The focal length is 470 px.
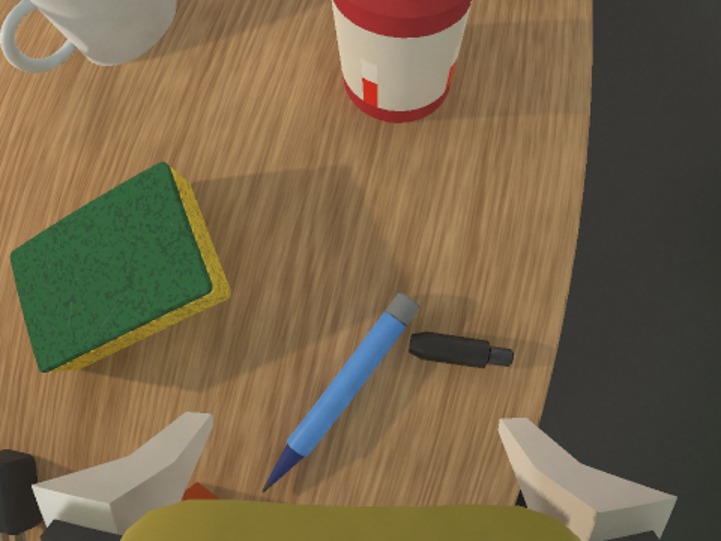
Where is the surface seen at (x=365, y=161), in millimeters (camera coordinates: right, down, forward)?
(3, -59, 254)

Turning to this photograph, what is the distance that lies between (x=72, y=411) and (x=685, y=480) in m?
1.448

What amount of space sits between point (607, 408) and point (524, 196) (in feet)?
3.516

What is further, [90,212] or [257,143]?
[257,143]

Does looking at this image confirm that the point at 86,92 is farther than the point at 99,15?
Yes

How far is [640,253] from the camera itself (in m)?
1.131

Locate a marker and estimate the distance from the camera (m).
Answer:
[346,385], 0.225 m

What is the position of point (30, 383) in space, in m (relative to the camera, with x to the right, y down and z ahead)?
(-0.208, 0.072, 0.244)

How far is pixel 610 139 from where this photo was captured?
1179mm

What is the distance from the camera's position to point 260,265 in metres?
0.248

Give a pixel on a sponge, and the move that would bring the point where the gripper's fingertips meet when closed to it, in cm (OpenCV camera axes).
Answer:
(117, 271), offset (-11.9, -3.9, 10.0)

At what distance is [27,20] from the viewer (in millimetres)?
286

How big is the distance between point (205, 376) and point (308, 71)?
0.185 metres

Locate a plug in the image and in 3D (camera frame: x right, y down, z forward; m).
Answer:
(458,350), at (0.048, 0.039, 0.224)

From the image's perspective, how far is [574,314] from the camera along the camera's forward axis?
1117mm

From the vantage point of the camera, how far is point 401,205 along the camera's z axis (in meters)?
0.250

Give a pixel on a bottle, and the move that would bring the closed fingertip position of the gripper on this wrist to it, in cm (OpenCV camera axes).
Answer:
(398, 54), offset (1.8, -13.1, 7.4)

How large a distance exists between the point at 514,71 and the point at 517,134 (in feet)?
0.142

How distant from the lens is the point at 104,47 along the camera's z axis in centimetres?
25.0

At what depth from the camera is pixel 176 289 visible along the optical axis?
8.33 inches
